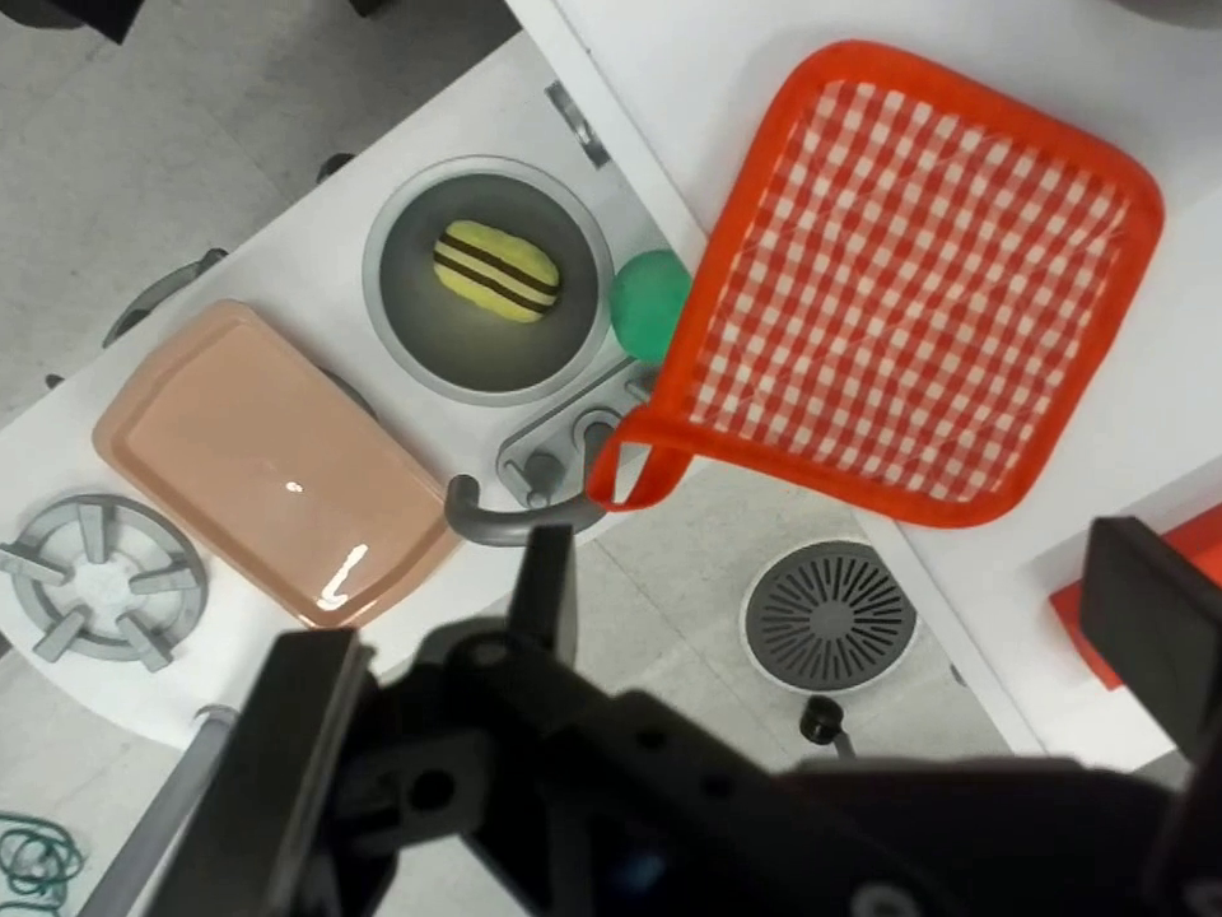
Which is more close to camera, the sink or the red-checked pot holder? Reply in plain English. Should be the red-checked pot holder.
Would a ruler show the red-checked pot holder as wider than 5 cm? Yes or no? yes
